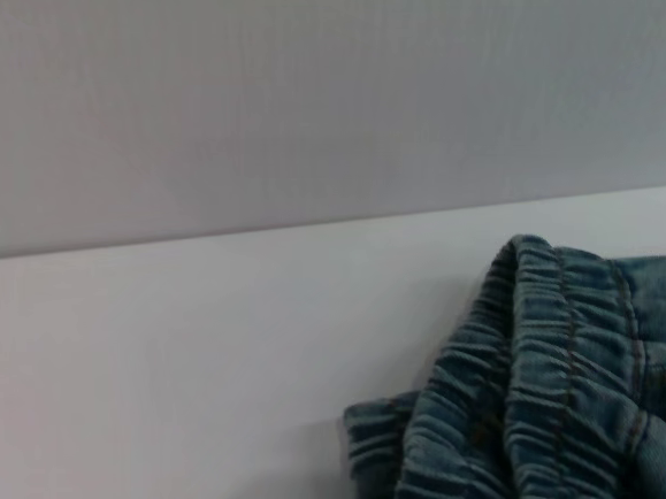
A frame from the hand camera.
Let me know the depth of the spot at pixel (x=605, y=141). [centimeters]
36.1cm

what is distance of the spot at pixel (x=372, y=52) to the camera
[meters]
0.299m

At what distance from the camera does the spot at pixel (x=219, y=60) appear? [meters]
0.291m

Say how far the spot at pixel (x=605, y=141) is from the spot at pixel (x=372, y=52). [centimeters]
13.9cm

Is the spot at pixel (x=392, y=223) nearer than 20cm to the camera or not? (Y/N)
N

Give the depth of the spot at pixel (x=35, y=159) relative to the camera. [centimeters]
31.4cm

